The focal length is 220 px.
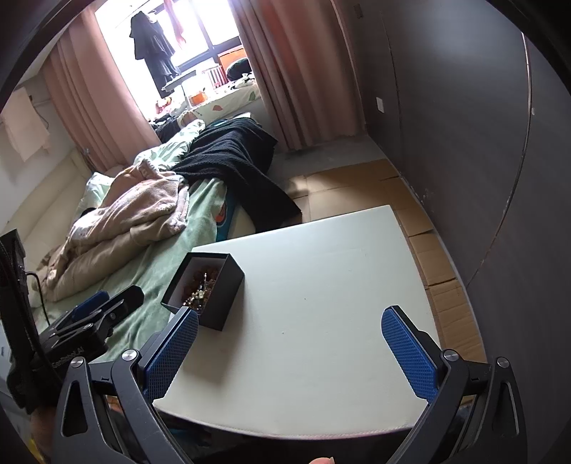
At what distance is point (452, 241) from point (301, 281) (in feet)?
2.25

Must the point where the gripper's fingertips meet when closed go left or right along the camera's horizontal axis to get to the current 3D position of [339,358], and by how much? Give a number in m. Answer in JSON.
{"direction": "right", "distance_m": 0.061}

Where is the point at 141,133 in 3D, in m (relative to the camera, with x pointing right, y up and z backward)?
(-1.258, 0.955, -1.381)

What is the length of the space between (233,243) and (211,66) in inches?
84.73

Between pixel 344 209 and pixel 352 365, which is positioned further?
pixel 344 209

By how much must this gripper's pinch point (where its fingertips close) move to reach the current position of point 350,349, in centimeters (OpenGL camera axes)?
(7.6, -9.3, -11.6)

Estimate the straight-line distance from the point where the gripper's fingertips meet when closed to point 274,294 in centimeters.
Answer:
21.3

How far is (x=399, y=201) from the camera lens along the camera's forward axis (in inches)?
38.15

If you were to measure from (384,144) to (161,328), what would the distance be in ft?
4.82

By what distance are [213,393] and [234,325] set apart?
0.371 ft

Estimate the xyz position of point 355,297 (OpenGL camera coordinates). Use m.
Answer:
(0.093, -0.073, -0.290)

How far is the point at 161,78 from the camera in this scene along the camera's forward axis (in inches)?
52.88

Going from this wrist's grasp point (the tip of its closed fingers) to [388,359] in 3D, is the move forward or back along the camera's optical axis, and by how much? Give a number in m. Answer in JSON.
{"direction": "forward", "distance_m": 0.090}

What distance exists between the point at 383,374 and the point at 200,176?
2.547 feet

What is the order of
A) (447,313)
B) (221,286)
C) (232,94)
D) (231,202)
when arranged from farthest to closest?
(232,94) > (231,202) > (447,313) > (221,286)

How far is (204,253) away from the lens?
14.37 inches

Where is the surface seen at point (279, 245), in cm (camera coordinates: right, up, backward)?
(-1.7, 0.0, -40.2)

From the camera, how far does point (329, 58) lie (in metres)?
1.03

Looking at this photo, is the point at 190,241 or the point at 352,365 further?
the point at 190,241

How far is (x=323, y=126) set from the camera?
1445 mm

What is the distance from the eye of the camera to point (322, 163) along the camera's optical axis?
4.625 feet

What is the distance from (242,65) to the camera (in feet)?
4.10

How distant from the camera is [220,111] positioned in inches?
55.87

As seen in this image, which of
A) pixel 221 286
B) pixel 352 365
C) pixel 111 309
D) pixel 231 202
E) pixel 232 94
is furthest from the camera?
pixel 232 94

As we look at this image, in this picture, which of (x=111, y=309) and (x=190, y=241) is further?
(x=190, y=241)

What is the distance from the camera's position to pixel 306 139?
1503 millimetres

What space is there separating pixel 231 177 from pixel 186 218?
0.872ft
